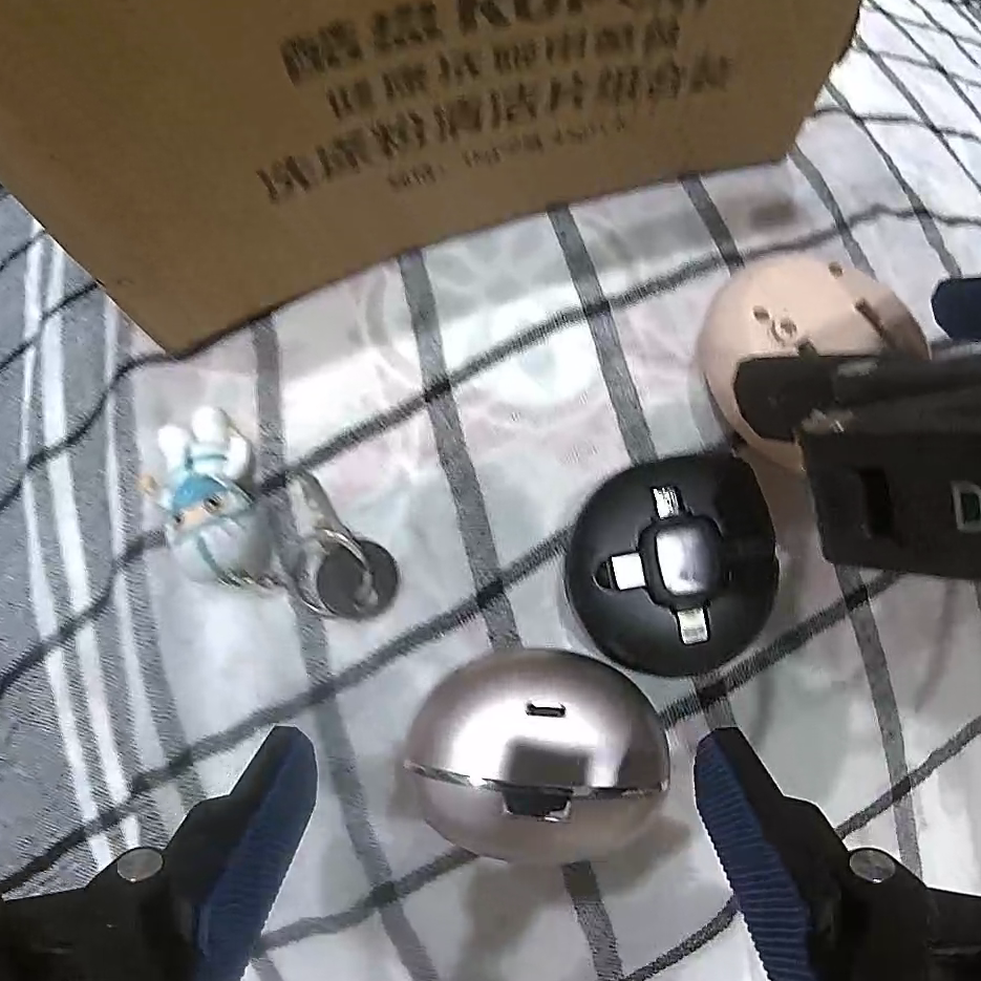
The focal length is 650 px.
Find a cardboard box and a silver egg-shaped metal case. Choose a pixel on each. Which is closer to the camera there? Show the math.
Cardboard box: at (247, 83), depth ~ 9.7 cm
Silver egg-shaped metal case: at (538, 755), depth ~ 13.7 cm
Compare the depths: 9.7 < 13.7
Closer: cardboard box
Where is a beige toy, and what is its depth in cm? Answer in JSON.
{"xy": [783, 305], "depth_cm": 14.7}
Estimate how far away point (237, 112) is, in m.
0.104
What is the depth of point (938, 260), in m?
0.185
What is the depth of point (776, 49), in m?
0.127
